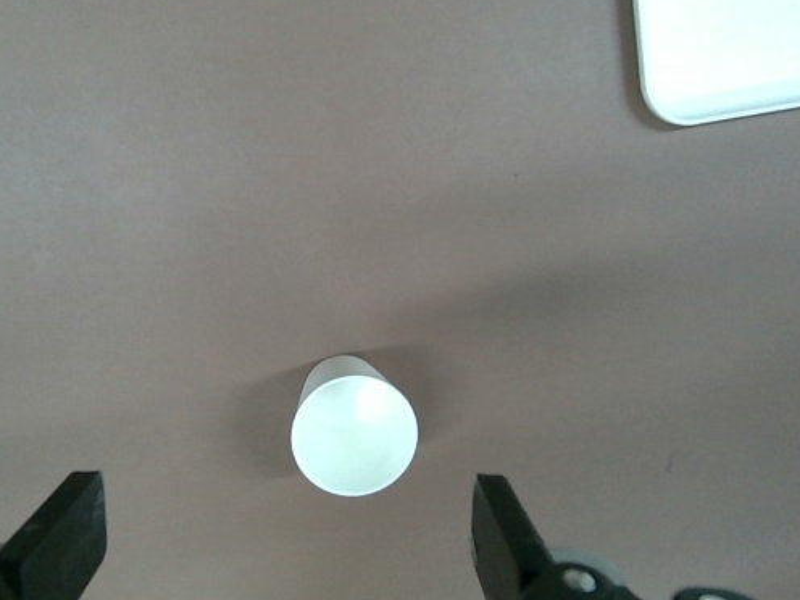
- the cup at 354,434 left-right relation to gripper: right
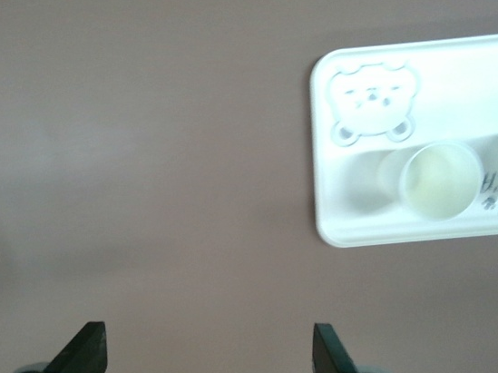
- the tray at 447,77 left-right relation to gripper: right
